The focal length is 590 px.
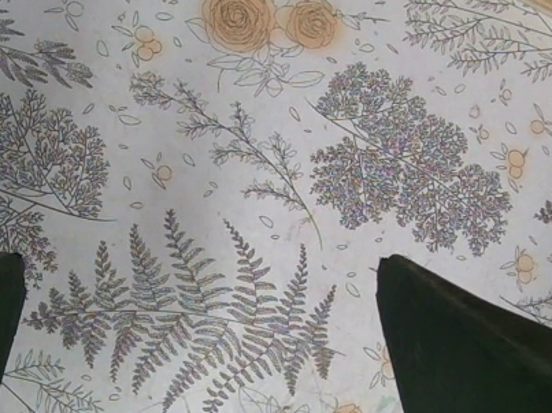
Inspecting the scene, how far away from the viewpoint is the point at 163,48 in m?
0.30

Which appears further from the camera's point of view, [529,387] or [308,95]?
[308,95]

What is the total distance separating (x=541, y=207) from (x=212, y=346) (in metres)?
0.20

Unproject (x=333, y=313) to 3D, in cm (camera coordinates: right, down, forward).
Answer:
(2.9, 5.6, 31.7)

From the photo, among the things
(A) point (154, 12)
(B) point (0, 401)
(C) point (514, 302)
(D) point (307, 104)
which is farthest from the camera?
(C) point (514, 302)

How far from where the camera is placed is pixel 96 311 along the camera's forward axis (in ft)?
0.93

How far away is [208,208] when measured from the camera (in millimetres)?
300

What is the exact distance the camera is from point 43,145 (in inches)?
10.93

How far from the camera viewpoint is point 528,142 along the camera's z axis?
14.01 inches

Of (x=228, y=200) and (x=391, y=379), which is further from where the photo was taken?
(x=391, y=379)

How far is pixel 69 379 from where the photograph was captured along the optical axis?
0.909ft

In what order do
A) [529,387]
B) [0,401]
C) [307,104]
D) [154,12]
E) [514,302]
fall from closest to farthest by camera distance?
[529,387], [0,401], [154,12], [307,104], [514,302]

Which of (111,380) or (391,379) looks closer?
(111,380)

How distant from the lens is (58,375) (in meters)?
0.28

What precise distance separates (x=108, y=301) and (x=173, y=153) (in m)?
0.08

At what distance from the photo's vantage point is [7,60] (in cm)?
27.4

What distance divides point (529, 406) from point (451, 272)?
0.26m

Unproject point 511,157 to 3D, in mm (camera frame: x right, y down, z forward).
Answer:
(133, -28, 352)

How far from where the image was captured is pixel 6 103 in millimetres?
273

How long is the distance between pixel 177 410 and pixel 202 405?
0.041ft

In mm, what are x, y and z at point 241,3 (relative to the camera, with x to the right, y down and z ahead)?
(-19, -108, 309)

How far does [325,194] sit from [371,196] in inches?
1.04

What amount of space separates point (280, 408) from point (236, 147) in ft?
0.45
